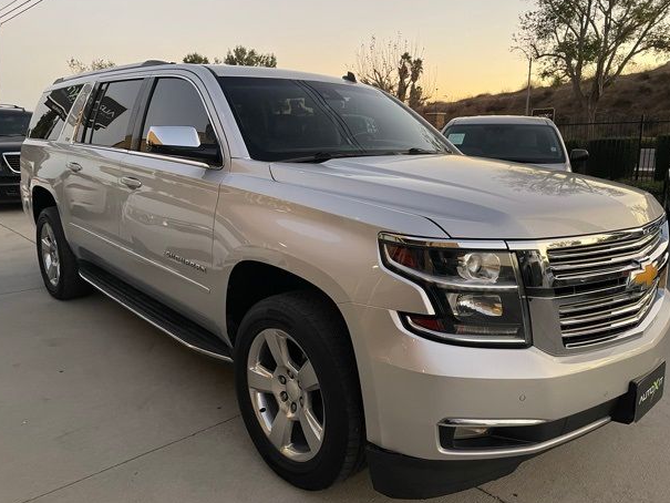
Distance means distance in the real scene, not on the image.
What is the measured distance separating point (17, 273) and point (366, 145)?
4804 millimetres

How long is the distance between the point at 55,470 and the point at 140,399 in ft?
2.39

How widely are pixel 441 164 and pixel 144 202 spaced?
5.76 ft

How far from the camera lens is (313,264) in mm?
2255

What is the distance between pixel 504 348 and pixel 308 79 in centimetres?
241

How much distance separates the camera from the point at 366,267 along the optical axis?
2.05m

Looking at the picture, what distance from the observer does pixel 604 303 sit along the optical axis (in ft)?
7.00

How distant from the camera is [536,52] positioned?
25.3 m

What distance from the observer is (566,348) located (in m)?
2.02

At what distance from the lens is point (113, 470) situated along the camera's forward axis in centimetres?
274

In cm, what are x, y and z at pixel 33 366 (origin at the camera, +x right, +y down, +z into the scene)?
(-200, 76, 391)

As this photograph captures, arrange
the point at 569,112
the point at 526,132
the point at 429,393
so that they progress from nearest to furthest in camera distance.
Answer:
the point at 429,393
the point at 526,132
the point at 569,112

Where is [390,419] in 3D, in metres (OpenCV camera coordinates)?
(0.19, 0.58, 2.02)

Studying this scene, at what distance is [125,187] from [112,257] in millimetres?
619

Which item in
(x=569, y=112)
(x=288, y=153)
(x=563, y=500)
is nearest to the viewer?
(x=563, y=500)

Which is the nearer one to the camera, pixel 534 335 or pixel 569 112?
pixel 534 335

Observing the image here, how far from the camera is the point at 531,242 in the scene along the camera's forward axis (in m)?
1.95

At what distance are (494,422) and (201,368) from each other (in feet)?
7.91

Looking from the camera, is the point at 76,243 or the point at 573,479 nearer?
the point at 573,479

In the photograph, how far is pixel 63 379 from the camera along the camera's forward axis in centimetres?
370

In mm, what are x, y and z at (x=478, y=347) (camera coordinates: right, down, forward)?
(471, 313, 1916)

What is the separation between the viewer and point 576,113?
5806 cm
